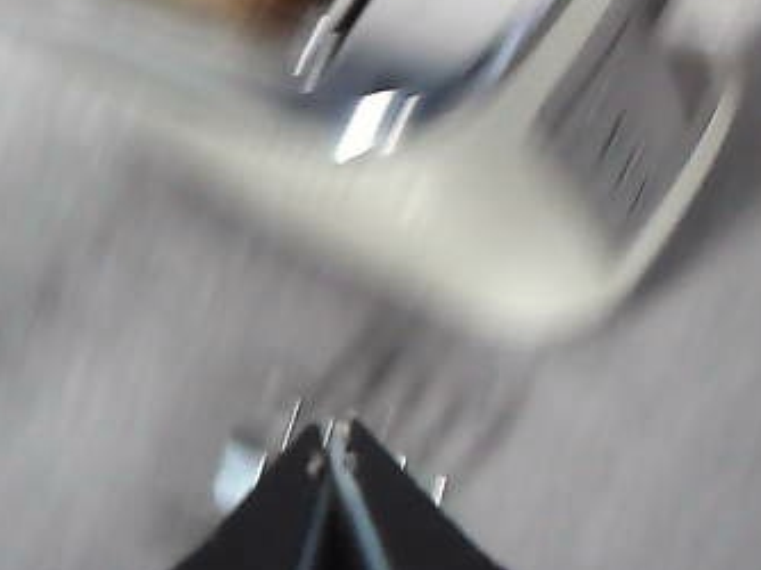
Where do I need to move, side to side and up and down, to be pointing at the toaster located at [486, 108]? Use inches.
right by 1.5, up by 0.5
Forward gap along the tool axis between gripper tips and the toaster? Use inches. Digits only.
5.9
